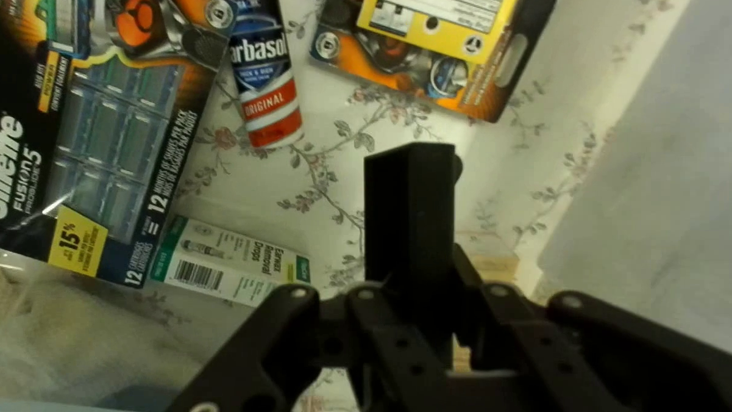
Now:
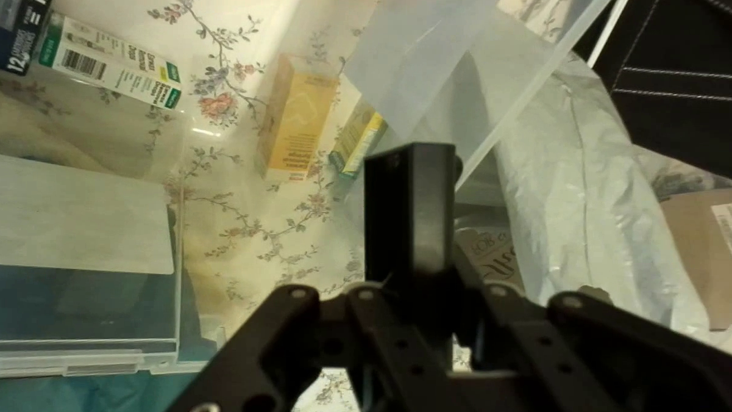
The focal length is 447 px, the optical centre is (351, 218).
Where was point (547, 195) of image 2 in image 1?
out of view
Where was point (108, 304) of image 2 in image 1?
out of view
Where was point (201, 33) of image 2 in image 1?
[337, 219]
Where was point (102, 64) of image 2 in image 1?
[219, 272]
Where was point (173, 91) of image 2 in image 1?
hidden
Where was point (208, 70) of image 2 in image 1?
[346, 259]
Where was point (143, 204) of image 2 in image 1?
out of view
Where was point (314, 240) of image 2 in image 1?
out of view
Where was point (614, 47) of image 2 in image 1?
out of view
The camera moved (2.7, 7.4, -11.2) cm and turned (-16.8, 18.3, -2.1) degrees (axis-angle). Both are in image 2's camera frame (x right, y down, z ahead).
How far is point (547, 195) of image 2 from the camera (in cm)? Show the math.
In image 1: out of view, so can't triangulate
Depth by eye: about 35.2 cm
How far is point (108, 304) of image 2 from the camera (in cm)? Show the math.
In image 1: out of view, so can't triangulate
Depth by eye: about 29.2 cm
